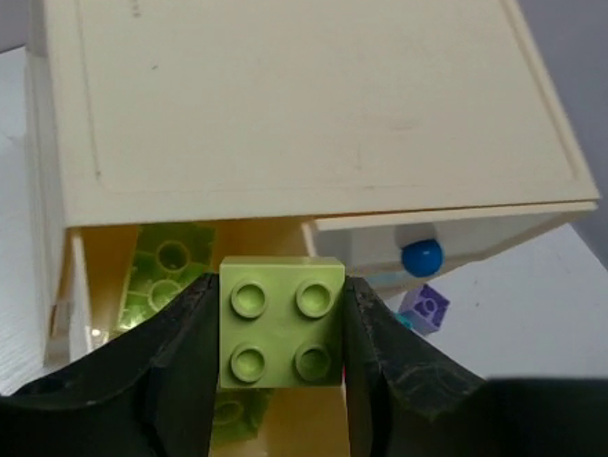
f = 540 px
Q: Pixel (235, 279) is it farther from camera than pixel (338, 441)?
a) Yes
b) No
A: b
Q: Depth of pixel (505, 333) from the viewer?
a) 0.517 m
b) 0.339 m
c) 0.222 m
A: a
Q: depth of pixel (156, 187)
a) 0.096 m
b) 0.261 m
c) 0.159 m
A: c
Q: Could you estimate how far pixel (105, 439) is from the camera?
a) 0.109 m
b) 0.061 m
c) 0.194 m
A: b
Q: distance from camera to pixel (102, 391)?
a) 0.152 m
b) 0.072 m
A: b
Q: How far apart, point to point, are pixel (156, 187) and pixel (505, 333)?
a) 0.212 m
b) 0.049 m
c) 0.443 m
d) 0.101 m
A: c
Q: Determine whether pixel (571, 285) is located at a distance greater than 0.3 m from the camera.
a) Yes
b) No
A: a
